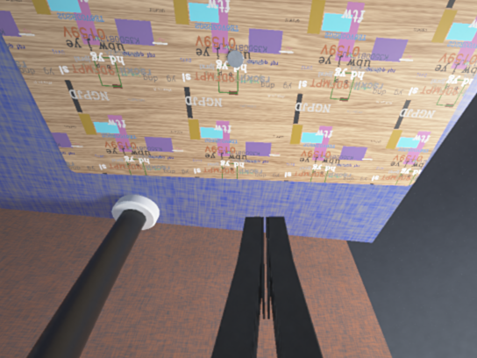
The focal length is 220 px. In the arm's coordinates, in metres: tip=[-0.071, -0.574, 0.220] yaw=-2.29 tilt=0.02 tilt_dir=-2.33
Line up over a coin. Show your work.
Coin: at (235, 59)
Spot straight below the gripper: (260, 90)
Gap right in the picture ≈ -0.036 m
Gap up in the picture ≈ 0.048 m
Picture right, in the arm's axes = (cos(yaw), sin(yaw)) = (cos(-2.29), sin(-2.29)) = (-0.659, -0.752)
Picture up, in the arm's axes = (-sin(yaw), cos(yaw)) = (0.752, -0.659)
Move = gap right × picture right + gap up × picture up = -0.036 × (-0.659, -0.752) + 0.048 × (0.752, -0.659) = (0.060, -0.005) m
New position = tip + move = (-0.071, -0.574) + (0.060, -0.005) = (-0.011, -0.579) m
Length of the move = √(0.060² + (-0.005)²) = 0.060 m
Lined up to begin with (within 0.02 m)? 0.060 ≥ 0.02, so no
